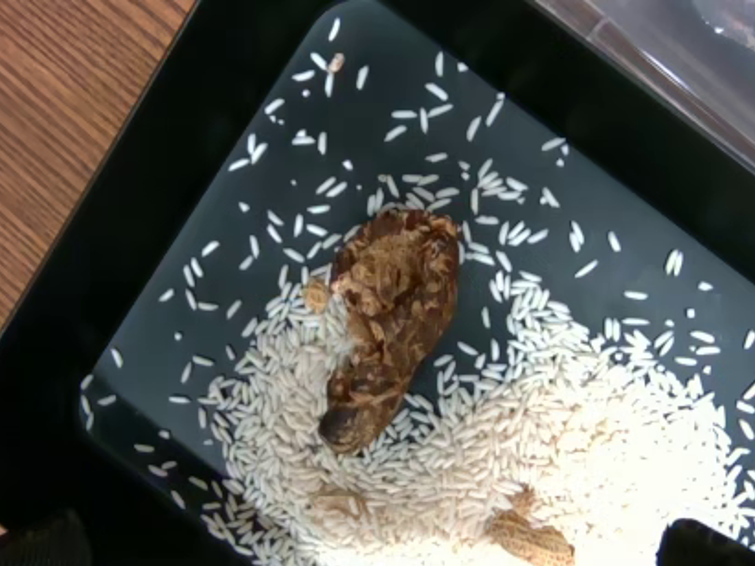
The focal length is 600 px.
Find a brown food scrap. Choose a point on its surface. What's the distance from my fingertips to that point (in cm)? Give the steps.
Where the fingertips would meet: pixel (368, 544), depth: about 9.5 cm
Brown food scrap: pixel (395, 269), depth: about 15.5 cm
Forward = object depth - fingertip depth = 15.5 - 9.5 = 6.0 cm
Right of the fingertips: about 0.7 cm
Down from the fingertips: about -5.0 cm
Straight-line distance = sqrt(forward^2 + right^2 + down^2) = sqrt(6.0^2 + 0.7^2 + (-5.0)^2) = 7.8 cm
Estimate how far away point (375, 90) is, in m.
0.17
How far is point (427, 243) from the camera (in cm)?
15.5
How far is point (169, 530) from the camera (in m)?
0.20
